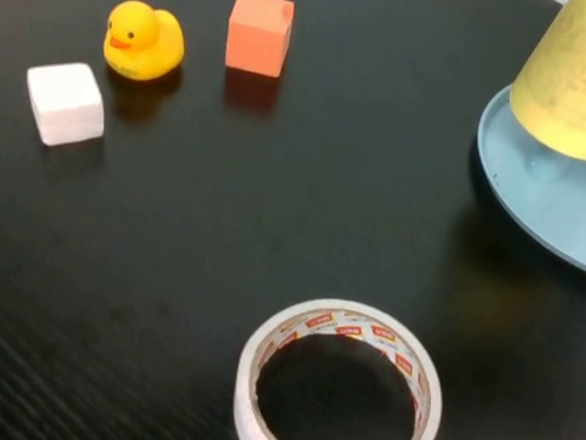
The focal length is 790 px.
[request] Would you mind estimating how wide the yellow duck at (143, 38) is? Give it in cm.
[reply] 4.5 cm.
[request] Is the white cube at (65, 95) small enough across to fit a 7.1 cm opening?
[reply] Yes.
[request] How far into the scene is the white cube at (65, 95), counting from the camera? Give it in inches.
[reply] 15.9 in.
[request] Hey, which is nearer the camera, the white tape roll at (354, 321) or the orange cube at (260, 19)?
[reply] The white tape roll.
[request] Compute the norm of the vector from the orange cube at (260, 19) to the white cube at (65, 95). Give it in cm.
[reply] 12.1 cm.
